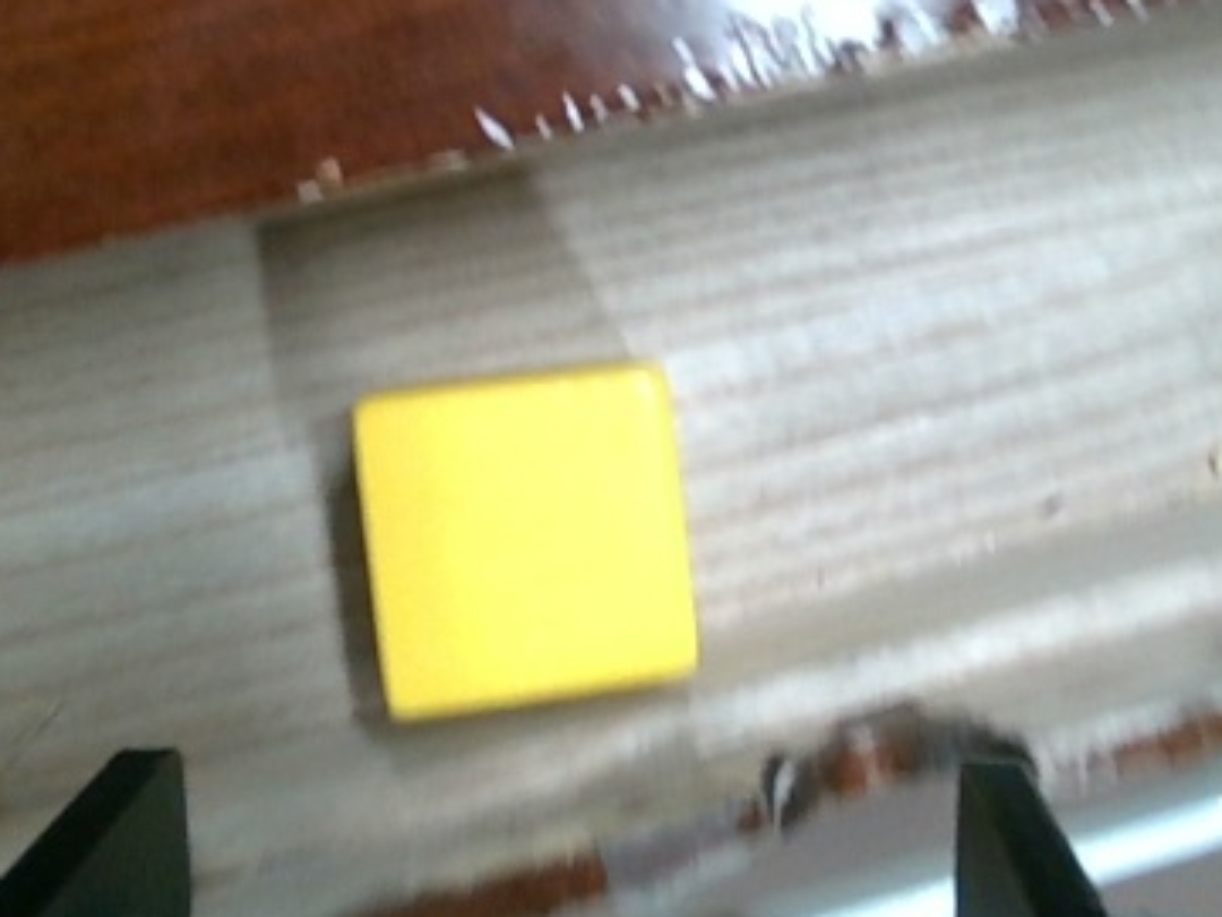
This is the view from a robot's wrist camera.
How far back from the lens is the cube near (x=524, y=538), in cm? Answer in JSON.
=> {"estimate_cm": 20.1}
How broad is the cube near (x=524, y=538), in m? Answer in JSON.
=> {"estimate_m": 0.050}
